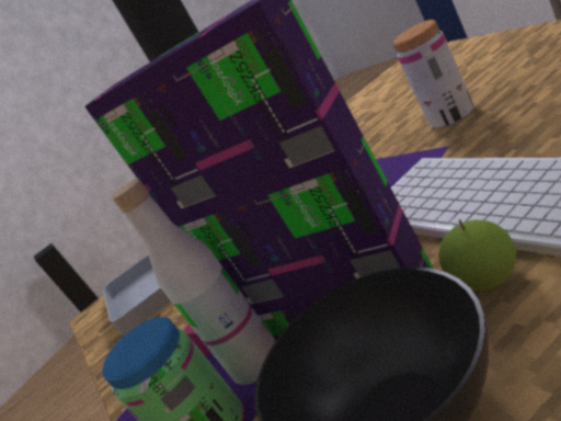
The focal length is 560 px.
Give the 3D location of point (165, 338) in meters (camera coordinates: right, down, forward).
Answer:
(-0.097, 0.108, 0.467)

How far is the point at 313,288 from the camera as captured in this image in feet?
1.803

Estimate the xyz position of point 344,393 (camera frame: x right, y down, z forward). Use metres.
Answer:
(0.054, 0.154, 0.470)

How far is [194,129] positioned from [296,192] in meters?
0.104

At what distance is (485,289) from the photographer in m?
0.489

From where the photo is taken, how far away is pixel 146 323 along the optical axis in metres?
0.509

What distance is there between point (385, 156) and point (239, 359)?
433 mm

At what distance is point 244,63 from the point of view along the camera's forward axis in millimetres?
435

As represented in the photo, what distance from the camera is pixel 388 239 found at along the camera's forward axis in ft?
1.597

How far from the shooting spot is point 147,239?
510mm

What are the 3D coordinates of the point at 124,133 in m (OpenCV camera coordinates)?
(-0.144, -0.071, 0.514)

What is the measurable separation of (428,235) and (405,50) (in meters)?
0.299

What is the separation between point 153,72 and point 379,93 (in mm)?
732

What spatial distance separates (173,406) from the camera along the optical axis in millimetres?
464

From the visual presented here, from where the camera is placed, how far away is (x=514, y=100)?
784mm

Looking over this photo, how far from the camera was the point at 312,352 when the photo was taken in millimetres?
484
